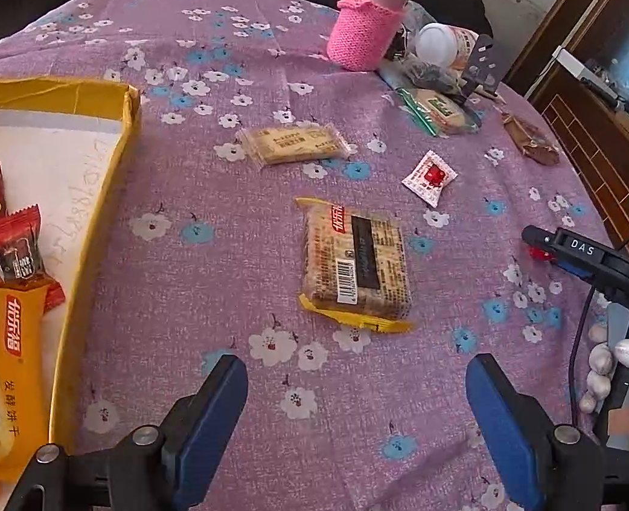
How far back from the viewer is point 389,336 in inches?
9.17

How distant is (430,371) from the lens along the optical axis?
225mm

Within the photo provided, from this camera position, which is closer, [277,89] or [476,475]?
[476,475]

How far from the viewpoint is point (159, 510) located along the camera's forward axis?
0.05 meters

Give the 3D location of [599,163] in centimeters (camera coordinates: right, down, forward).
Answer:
(87.7, -29.7, 88.6)

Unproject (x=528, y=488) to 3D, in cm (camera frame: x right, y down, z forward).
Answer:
(4.2, 4.8, 5.5)

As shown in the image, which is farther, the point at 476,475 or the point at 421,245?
the point at 421,245

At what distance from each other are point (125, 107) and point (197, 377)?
18.4cm

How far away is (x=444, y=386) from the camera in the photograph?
0.22 meters

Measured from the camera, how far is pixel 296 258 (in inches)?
9.72

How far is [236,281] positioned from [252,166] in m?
0.10

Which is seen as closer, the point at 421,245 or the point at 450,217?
the point at 421,245

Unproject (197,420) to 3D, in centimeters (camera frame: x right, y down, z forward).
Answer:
(-3.0, 4.0, 8.2)

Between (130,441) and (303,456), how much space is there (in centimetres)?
12.2

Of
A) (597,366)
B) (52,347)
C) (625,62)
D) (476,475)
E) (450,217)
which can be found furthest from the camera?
(625,62)

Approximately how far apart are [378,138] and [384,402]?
9.87 inches

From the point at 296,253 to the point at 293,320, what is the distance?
4.9cm

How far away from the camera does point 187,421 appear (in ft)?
0.27

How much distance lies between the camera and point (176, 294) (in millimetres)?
205

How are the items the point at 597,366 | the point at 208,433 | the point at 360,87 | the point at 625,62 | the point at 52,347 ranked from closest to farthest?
the point at 208,433 < the point at 52,347 < the point at 597,366 < the point at 360,87 < the point at 625,62

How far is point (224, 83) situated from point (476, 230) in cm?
28.6

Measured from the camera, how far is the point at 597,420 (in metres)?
0.20

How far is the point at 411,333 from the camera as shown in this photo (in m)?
0.24
